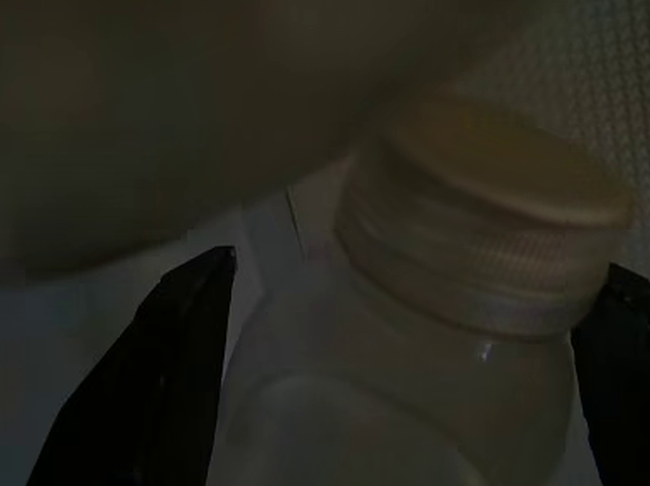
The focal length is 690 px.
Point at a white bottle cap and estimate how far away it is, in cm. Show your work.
Position in the image: (475, 215)
Edge pixels: (360, 158), (604, 280)
Size in the image = √((604 − 360)² + (280 − 158)²) = 273 px
True size ≈ 3.3 cm
Distance = focal length × true size ÷ size in the image = 690 × 3.3 ÷ 273 = 8.3 cm
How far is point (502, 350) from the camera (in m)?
0.086
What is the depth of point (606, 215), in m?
0.084
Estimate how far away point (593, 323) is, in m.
0.082
